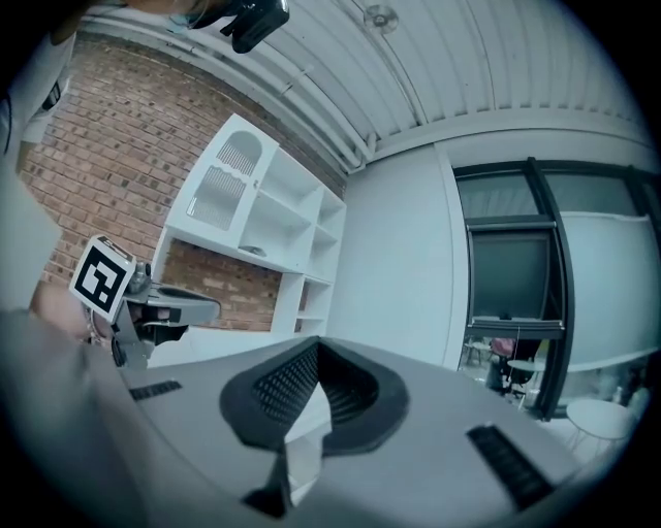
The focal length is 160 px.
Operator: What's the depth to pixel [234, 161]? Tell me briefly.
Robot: Estimated at 58.3cm.
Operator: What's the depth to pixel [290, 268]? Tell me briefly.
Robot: Estimated at 82.6cm.
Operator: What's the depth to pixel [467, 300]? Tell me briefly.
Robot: Estimated at 73.8cm.
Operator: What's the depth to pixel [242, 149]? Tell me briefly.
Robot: Estimated at 60.5cm.
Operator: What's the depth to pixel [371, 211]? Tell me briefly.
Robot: Estimated at 138.2cm.
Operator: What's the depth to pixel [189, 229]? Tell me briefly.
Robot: Estimated at 46.1cm.
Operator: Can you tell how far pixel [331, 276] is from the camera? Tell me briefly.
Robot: 109.4cm from the camera.
